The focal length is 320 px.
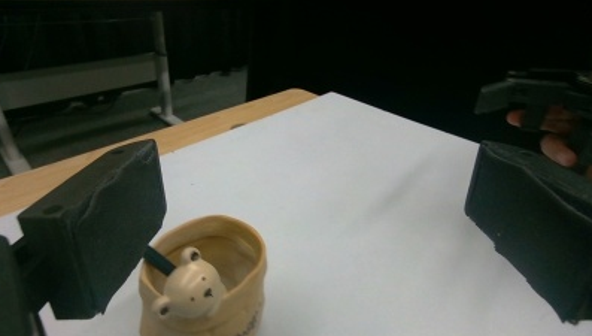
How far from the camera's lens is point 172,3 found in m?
1.23

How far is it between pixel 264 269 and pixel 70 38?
1.99 m

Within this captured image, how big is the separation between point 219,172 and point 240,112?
8.90 inches

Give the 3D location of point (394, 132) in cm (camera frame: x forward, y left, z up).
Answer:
(58.1, -17.6, 6.4)

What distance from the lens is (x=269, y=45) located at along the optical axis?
148.5 cm

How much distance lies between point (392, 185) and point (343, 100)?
1.009 feet

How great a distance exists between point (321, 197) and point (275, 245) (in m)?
0.10

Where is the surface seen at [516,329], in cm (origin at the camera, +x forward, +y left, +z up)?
(27.2, -18.4, -13.5)

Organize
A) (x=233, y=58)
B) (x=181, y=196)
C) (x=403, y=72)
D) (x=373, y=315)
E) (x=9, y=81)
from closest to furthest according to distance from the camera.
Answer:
(x=373, y=315) → (x=181, y=196) → (x=403, y=72) → (x=9, y=81) → (x=233, y=58)

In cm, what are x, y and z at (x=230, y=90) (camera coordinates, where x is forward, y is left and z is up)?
(240.4, 49.2, 58.1)

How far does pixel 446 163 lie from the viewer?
505 mm

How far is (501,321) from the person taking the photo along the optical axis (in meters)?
0.28

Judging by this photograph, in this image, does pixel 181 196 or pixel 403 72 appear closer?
pixel 181 196

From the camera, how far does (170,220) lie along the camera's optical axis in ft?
1.08

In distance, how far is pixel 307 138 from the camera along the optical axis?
1.711ft

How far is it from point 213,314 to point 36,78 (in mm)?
1650

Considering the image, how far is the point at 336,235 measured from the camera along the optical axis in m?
0.34

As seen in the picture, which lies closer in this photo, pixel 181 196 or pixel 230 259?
pixel 230 259

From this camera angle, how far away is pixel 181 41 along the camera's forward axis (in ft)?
7.38

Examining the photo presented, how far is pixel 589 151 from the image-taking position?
0.23 meters

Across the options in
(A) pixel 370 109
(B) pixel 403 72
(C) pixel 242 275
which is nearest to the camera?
(C) pixel 242 275

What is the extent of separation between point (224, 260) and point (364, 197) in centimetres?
21.4

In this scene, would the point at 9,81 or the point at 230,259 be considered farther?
the point at 9,81
